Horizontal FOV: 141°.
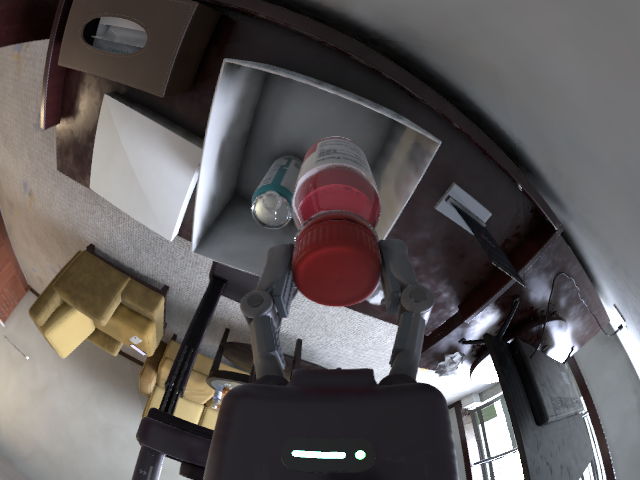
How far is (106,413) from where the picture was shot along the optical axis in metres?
2.06

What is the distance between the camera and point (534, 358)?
1.815ft

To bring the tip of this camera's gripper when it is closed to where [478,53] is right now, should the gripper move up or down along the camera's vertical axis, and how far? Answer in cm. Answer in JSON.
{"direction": "up", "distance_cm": 14.8}

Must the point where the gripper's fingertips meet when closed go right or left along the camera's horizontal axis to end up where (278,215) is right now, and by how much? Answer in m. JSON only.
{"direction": "left", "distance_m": 0.054}

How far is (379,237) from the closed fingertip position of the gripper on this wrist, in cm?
16.3

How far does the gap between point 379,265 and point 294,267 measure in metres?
0.04

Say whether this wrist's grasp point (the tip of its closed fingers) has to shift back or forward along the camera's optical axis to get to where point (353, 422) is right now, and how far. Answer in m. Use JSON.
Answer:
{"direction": "back", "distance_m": 0.074}

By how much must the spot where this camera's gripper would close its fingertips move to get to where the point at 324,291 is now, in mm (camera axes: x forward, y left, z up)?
(-4, 6, -11)

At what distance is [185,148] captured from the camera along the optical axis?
342 millimetres

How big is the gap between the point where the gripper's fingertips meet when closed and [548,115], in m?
0.20

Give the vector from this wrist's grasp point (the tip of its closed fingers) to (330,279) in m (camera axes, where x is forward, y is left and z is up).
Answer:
(-0.009, 0.003, -0.005)

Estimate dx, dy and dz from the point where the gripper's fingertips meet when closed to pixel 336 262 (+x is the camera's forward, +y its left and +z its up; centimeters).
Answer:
(-1.4, 0.1, 0.3)

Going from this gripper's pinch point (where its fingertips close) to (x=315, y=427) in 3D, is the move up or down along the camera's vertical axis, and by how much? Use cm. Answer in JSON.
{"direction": "down", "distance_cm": 2.8}

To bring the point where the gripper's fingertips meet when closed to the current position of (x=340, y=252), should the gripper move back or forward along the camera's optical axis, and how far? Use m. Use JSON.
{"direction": "back", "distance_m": 0.017}

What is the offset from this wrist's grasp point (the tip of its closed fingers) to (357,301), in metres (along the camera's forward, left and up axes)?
(-0.001, -0.010, -0.016)

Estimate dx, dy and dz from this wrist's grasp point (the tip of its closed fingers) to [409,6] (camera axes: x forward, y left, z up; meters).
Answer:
(0.004, -0.056, 0.178)

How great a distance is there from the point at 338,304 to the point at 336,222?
3.9 cm

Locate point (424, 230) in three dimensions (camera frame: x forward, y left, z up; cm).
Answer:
(44.1, -18.8, 1.7)

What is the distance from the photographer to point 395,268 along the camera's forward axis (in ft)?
0.33

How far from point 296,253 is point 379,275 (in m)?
0.04
